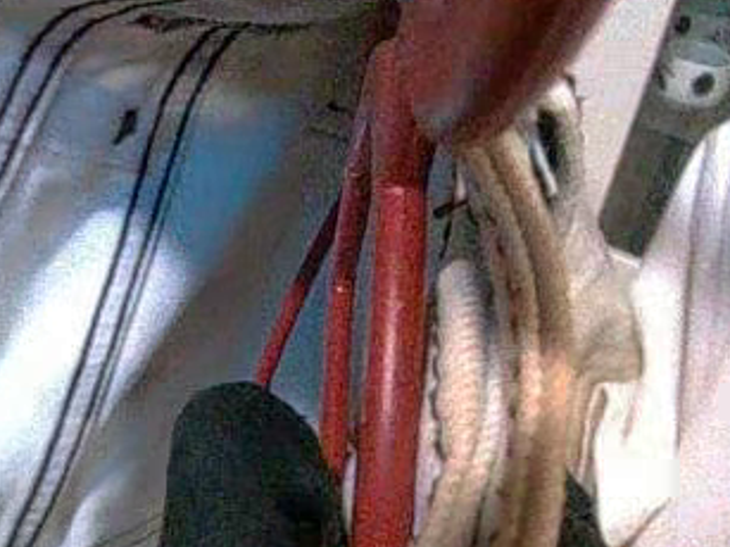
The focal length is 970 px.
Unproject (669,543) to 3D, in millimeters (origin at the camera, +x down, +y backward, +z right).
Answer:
(85, -301, 95)

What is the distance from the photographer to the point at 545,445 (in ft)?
0.203

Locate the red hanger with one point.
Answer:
(391, 322)

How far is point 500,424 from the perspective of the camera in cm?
6.3

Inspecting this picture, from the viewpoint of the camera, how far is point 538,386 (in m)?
0.063

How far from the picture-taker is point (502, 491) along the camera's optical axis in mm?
61

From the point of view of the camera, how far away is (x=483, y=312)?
6.7cm

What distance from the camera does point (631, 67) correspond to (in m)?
0.667

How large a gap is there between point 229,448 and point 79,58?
0.266ft

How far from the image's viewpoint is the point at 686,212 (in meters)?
0.314

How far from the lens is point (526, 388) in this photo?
63mm

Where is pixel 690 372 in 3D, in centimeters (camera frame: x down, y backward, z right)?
(3.2, -30.6, 10.2)
